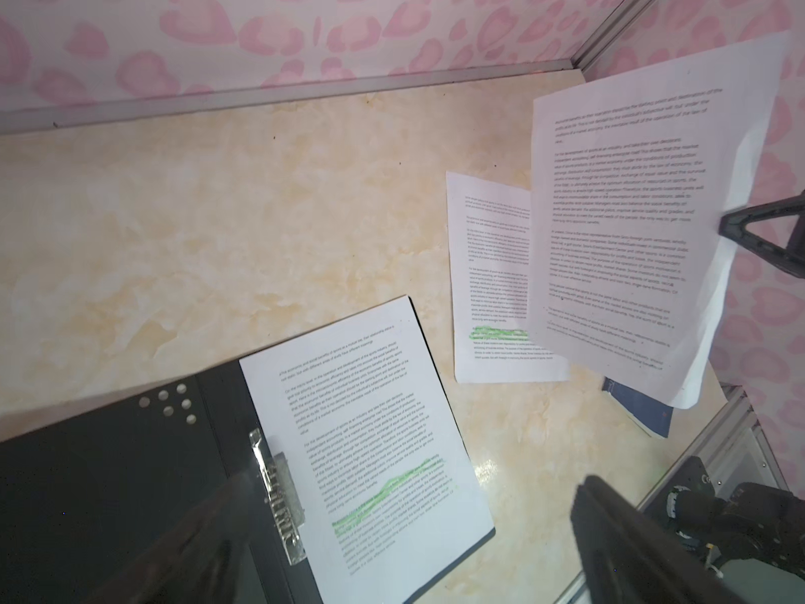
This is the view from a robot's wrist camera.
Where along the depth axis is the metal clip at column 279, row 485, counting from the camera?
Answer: I'd say 34.9cm.
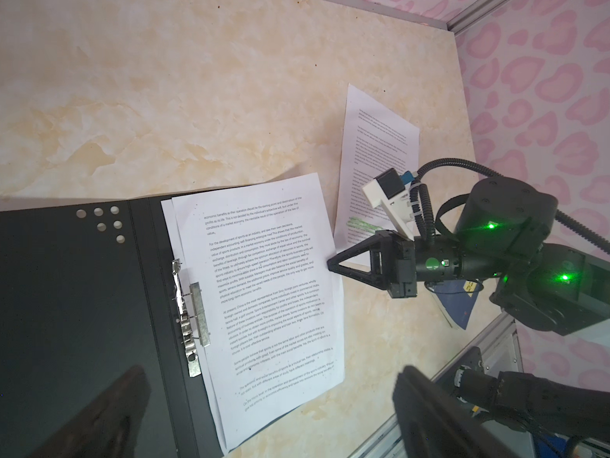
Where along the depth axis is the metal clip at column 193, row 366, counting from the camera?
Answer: I'd say 31.1cm.
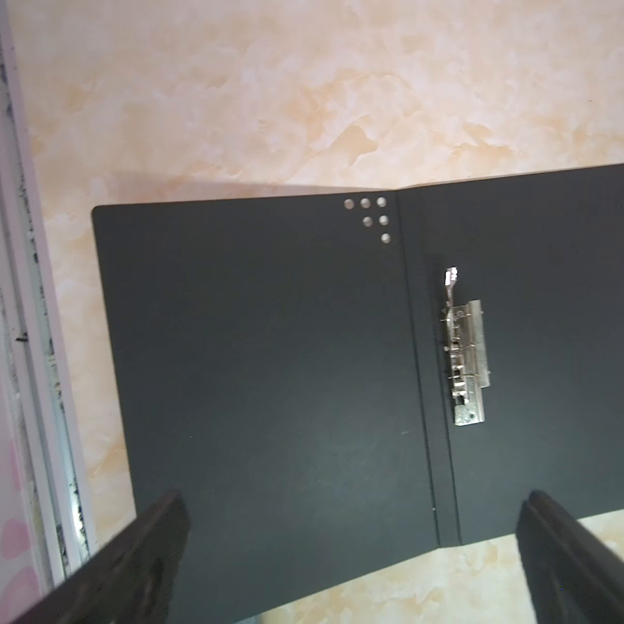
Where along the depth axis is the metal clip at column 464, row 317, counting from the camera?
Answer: I'd say 30.5cm.
